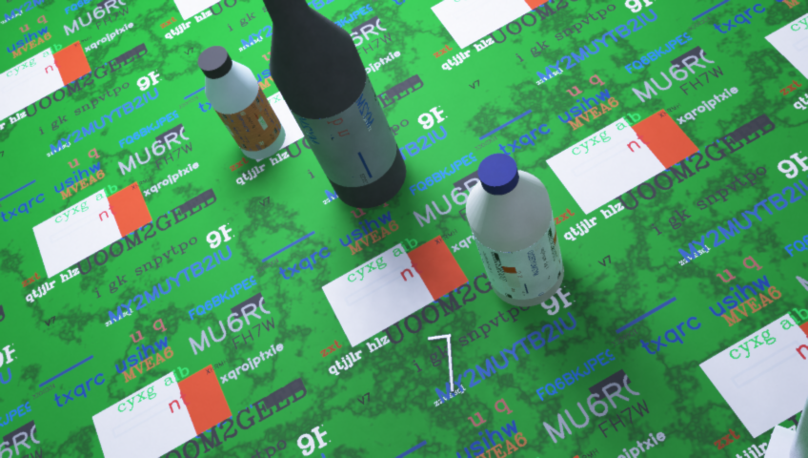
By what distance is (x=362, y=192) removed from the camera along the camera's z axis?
937 mm

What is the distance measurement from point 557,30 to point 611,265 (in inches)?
11.14

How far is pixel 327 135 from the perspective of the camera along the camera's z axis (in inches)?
33.74

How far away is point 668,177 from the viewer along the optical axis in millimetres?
900

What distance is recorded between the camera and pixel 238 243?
0.978 m

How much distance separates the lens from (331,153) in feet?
2.895

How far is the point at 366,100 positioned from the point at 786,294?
0.393 metres

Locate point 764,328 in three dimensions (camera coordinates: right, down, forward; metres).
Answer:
(0.299, 0.083, 0.808)

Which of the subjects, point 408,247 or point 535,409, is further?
point 408,247

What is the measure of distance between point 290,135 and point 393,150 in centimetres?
15.4

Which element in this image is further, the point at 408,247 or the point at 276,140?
the point at 276,140

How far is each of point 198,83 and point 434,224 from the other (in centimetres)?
34.9

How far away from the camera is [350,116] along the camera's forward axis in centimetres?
84.5

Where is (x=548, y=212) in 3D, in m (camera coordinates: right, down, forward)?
(0.115, -0.013, 0.775)

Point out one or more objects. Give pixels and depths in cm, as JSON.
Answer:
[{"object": "bottle", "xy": [515, 232], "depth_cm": 76.4}]

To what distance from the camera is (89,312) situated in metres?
0.979

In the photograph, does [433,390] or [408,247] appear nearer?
[433,390]

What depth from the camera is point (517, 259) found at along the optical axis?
0.793 metres
